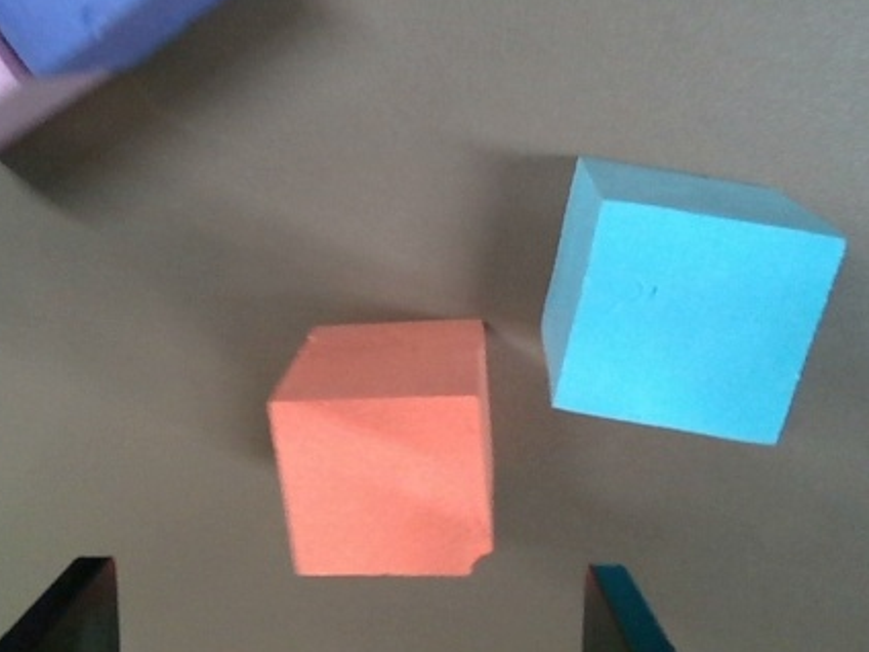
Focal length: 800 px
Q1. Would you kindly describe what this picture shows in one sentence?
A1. A coral-orange block and a light blue block sit on a plain greyish-brown surface, with parts of a darker blue block and a pinkish-purple block in the top left corner and dark gripper tips at the bottom edge.

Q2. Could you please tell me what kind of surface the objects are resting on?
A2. A plain greyish-brown surface

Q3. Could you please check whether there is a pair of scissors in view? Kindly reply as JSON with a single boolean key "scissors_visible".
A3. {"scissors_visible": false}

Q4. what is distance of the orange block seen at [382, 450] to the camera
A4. About 0.223 m from the camera.

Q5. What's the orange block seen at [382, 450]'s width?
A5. Probably around 0.061 m.

